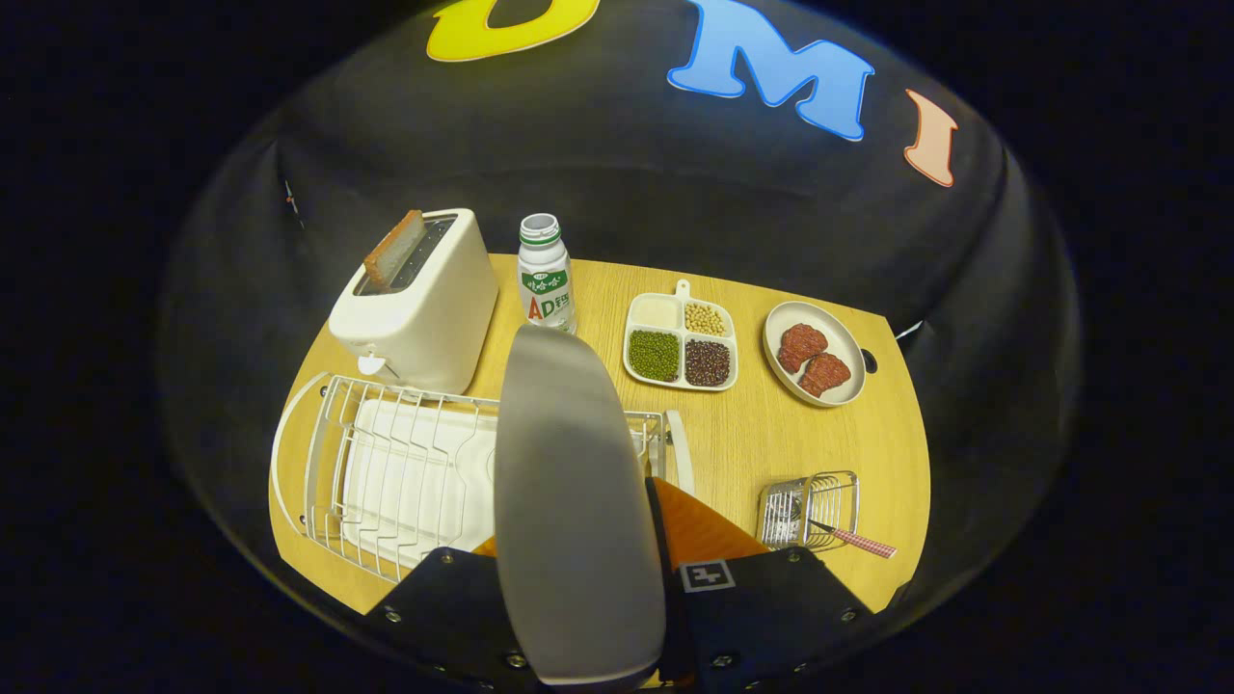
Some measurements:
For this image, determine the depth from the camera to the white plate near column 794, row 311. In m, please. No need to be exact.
0.48 meters

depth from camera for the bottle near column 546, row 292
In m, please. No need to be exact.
0.31 meters

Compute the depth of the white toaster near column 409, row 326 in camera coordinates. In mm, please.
224 millimeters

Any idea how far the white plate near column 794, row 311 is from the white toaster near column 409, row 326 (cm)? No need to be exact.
54 centimeters

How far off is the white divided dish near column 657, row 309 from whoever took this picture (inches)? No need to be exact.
18 inches

